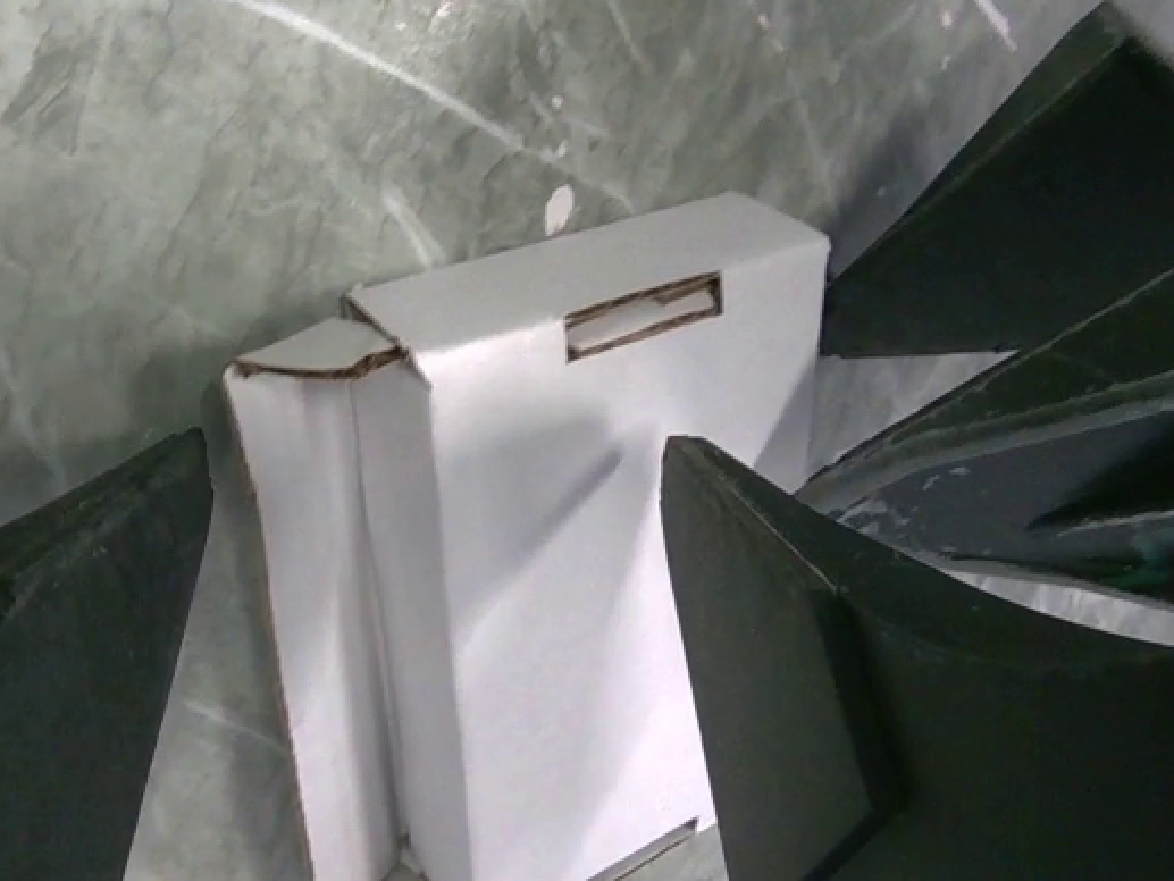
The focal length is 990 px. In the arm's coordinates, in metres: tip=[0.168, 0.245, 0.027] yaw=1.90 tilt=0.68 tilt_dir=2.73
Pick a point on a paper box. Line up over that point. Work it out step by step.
Paper box: pixel (457, 418)
Where the gripper would land: (434, 457)
Offset right in the picture ≈ 0.001 m
Offset up in the picture ≈ 0.009 m
Picture right, in the arm's axes = (cos(yaw), sin(yaw)) = (cos(1.90), sin(1.90)) = (-0.323, 0.946)
Picture up, in the arm's axes = (-sin(yaw), cos(yaw)) = (-0.946, -0.323)
Move = offset right × picture right + offset up × picture up = 0.001 × (-0.323, 0.946) + 0.009 × (-0.946, -0.323) = (-0.009, -0.002) m
Target = tip + move = (0.168, 0.245) + (-0.009, -0.002) = (0.159, 0.243) m
Distance to move = √((-0.009)² + (-0.002)²) = 0.009 m
Lined up before the move (within 0.02 m)? 0.009 < 0.02, so yes
